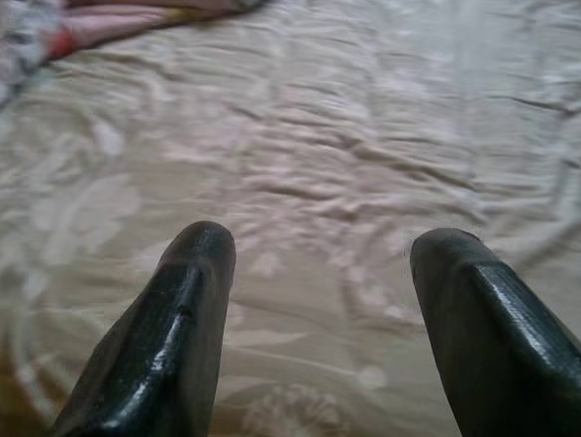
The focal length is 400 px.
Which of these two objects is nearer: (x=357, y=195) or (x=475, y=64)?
(x=357, y=195)

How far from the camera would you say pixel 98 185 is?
0.440 m

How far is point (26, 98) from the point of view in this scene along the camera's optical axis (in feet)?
1.698

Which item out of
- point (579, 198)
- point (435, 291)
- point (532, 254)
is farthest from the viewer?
point (579, 198)

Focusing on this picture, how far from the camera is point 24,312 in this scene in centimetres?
34.7

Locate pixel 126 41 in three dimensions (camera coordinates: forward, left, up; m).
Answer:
(0.613, 0.253, 0.273)

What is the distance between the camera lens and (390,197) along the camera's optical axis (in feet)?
1.519

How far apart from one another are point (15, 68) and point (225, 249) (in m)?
0.574

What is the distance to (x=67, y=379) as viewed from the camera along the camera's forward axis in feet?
1.075

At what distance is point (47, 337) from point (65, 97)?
0.330 metres

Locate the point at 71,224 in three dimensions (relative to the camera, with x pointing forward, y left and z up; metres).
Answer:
(0.405, 0.223, -0.006)

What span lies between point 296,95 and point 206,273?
53.2 centimetres

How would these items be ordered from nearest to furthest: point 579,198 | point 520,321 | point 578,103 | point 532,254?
1. point 520,321
2. point 532,254
3. point 579,198
4. point 578,103

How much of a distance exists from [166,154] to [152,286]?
43.7cm

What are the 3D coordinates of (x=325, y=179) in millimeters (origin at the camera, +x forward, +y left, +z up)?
(473, -41, 46)

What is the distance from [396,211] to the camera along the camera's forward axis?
1.473 feet

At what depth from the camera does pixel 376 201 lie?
0.457 m

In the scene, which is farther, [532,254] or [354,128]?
[354,128]

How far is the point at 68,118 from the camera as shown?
0.498 metres

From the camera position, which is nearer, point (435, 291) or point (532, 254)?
point (435, 291)

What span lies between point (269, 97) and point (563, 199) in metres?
0.403

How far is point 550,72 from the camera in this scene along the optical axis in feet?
2.191

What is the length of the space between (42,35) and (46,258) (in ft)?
1.149
